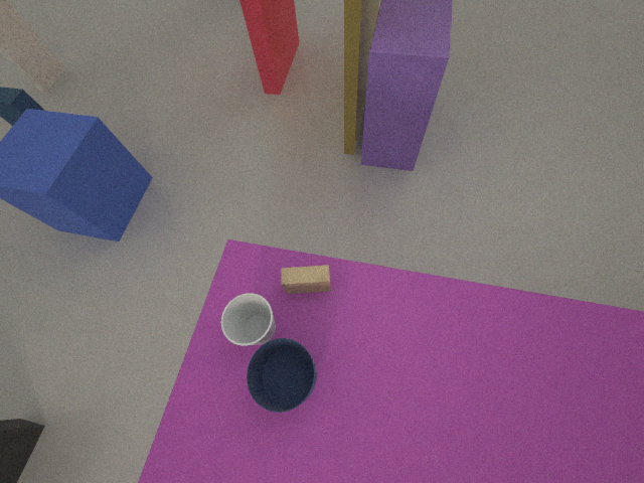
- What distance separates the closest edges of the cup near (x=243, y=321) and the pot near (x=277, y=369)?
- 0.009 m.
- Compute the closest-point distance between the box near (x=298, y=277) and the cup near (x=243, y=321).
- 0.043 m.
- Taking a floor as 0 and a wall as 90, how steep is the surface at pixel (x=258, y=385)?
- 87 deg.
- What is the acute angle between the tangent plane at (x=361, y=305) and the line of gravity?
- 90 deg.
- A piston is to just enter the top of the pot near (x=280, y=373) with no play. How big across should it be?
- 0.103 m.
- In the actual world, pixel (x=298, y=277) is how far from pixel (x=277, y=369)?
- 0.170 m.
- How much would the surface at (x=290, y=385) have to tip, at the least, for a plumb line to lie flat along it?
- 90 deg.
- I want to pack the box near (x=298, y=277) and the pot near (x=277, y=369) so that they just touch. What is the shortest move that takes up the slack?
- 0.099 m.
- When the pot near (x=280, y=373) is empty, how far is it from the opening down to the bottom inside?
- 0.087 m.
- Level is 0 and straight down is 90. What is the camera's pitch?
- 65 deg.
